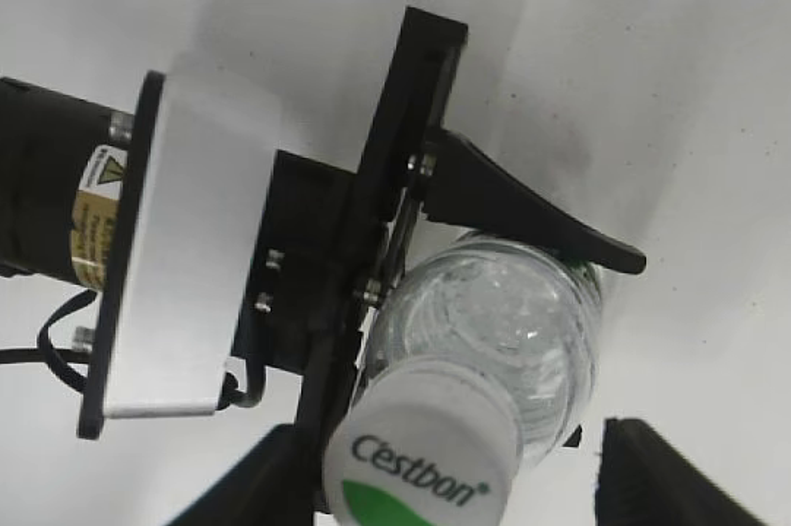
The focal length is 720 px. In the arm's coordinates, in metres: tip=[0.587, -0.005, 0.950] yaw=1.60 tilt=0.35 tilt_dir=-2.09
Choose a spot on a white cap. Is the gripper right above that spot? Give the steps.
White cap: pixel (423, 456)
Going straight down, the gripper lands at: (457, 474)
Gap right in the picture ≈ -0.003 m
Gap up in the picture ≈ 0.007 m
Picture right, in the arm's axes = (cos(yaw), sin(yaw)) = (cos(1.60), sin(1.60)) = (-0.029, 1.000)
Picture up, in the arm's axes = (-sin(yaw), cos(yaw)) = (-1.000, -0.029)
Move = gap right × picture right + gap up × picture up = -0.003 × (-0.029, 1.000) + 0.007 × (-1.000, -0.029) = (-0.007, -0.003) m
Goal = tip + move = (0.587, -0.005) + (-0.007, -0.003) = (0.580, -0.008) m
Distance to move = √((-0.007)² + (-0.003)²) = 0.008 m
Lined up (within 0.02 m)? 0.008 < 0.02, so yes
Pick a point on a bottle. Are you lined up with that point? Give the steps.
Bottle: pixel (452, 398)
Going straight down, the gripper lands at: (457, 474)
Gap right in the picture ≈ 0.000 m
Gap up in the picture ≈ 0.015 m
Picture right, in the arm's axes = (cos(yaw), sin(yaw)) = (cos(1.60), sin(1.60)) = (-0.029, 1.000)
Picture up, in the arm's axes = (-sin(yaw), cos(yaw)) = (-1.000, -0.029)
Move = gap right × picture right + gap up × picture up = 0.000 × (-0.029, 1.000) + 0.015 × (-1.000, -0.029) = (-0.015, 0.000) m
Goal = tip + move = (0.587, -0.005) + (-0.015, 0.000) = (0.572, -0.005) m
Distance to move = √((-0.015)² + 0.000²) = 0.015 m
Lined up (within 0.02 m)? 0.015 < 0.02, so yes
